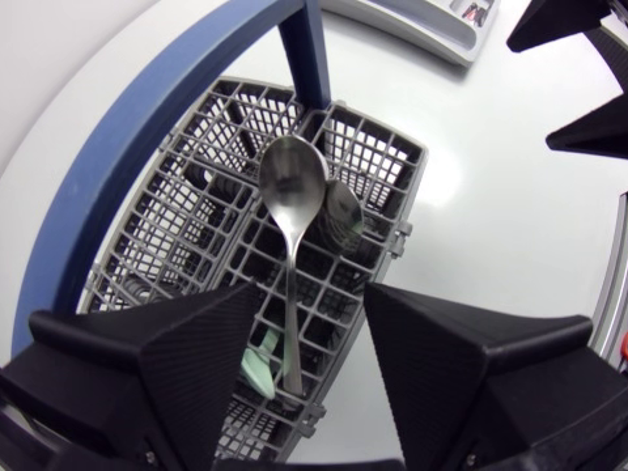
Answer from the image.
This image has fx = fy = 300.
**Which is nearer in depth, point (x=522, y=37) or point (x=440, y=148)?
Options: point (x=522, y=37) | point (x=440, y=148)**
point (x=522, y=37)

**What distance is point (x=394, y=38) from the camera at?
Options: 465 mm | 327 mm**
327 mm

**Farther one, point (x=200, y=109) or point (x=287, y=357)?
Options: point (x=287, y=357) | point (x=200, y=109)**
point (x=200, y=109)

**Distance of point (x=444, y=122) from the lens?
Options: 142 mm | 69 mm | 292 mm**
292 mm

**Depth estimate for point (x=185, y=169), please.
Options: 83 mm | 163 mm | 116 mm**
163 mm

**Compute the norm of the vector from point (x=287, y=357) to point (x=185, y=169).
Options: 121 mm | 171 mm**
121 mm

